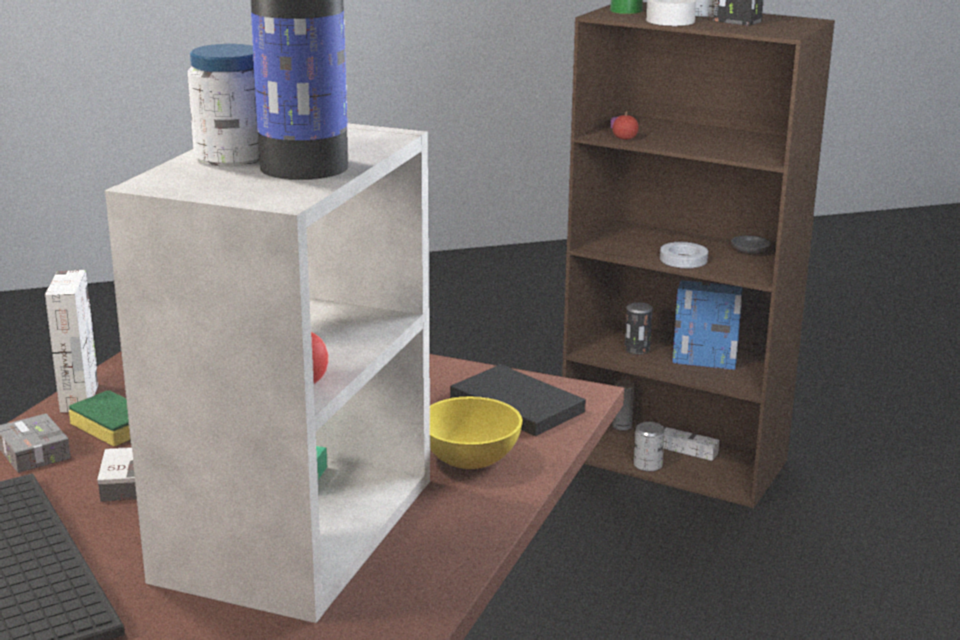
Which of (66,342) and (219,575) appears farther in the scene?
(66,342)

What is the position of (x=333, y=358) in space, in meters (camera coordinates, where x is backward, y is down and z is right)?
(-1.431, 0.041, -0.155)

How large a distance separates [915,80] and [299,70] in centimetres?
458.1

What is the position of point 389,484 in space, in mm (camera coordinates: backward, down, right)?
(-1606, 196, -108)

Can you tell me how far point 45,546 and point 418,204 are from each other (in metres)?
0.554

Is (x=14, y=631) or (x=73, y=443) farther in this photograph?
(x=73, y=443)

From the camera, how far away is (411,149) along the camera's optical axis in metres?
1.443

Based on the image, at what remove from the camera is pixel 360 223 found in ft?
5.019

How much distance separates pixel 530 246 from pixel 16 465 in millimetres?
3566

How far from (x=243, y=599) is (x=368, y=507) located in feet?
0.682

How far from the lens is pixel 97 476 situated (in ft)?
5.419

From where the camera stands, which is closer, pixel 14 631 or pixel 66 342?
pixel 14 631

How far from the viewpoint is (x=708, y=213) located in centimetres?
344.3

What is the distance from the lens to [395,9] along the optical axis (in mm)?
4670

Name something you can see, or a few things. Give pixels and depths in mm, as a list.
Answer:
- box (71, 337): 1771 mm

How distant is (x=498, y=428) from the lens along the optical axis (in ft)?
5.665

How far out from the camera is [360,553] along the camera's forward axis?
146.8 cm

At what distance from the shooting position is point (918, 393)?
3.957 m
